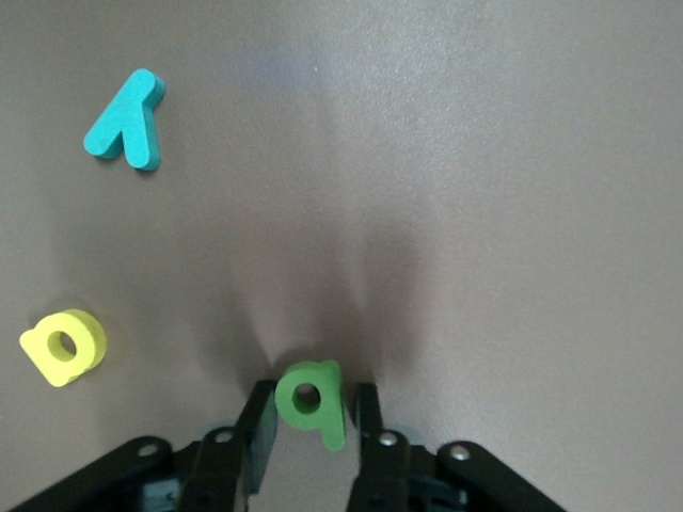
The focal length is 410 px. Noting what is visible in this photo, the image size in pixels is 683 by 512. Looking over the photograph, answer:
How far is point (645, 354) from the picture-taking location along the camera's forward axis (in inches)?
6.07

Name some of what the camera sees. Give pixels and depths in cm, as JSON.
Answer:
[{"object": "yellow rounded letter", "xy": [63, 346], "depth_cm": 15.8}, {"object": "dark green bowl-and-stem foam letter", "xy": [311, 402], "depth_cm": 15.8}]

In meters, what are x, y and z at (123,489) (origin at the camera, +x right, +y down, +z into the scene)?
(-0.053, 0.055, 0.097)

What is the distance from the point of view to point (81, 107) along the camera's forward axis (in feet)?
0.486

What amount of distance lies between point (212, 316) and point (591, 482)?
161mm

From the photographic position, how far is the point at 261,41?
14.4 centimetres

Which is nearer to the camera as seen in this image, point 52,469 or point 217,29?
point 217,29

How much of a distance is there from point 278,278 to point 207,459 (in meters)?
0.065

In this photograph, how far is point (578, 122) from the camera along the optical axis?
14.5cm

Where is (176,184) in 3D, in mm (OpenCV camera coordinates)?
(-61, -27, 151)

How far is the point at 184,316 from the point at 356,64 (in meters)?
0.112

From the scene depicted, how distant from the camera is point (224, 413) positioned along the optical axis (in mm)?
160

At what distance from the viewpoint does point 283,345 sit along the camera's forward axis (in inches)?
6.16

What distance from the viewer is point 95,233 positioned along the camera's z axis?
153 millimetres

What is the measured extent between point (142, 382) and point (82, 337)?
0.028 m

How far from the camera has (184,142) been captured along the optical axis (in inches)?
5.86
